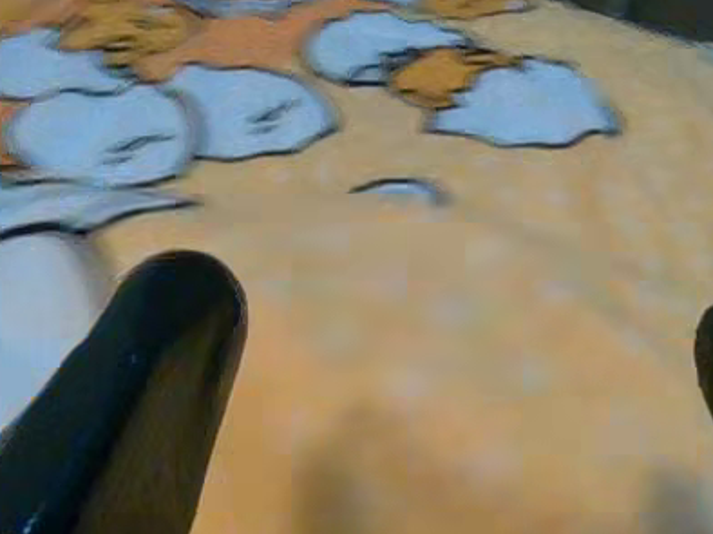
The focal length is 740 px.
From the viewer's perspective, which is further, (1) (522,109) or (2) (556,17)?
(2) (556,17)

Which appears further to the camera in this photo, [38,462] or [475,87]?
[475,87]

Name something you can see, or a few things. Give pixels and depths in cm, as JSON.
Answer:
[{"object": "blanket", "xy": [462, 180], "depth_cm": 38.6}]

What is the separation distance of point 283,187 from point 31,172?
13.6 cm

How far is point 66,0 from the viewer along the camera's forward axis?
63.4 centimetres

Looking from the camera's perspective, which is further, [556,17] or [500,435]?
[556,17]

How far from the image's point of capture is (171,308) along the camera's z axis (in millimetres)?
87

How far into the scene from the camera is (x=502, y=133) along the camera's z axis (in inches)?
16.79

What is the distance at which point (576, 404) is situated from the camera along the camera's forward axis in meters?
0.168

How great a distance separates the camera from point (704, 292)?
316mm

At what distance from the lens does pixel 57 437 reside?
6.6 centimetres

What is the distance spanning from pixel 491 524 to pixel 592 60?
16.96 inches

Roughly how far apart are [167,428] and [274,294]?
4.81 inches

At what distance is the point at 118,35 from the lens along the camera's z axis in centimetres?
56.3

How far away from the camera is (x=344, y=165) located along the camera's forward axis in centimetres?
40.1

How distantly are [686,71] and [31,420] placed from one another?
0.527 m

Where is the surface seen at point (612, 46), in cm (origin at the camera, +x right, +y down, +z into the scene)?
(19.1, -16.4, 53.4)

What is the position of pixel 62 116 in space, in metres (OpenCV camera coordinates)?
(-0.177, -0.091, 0.457)
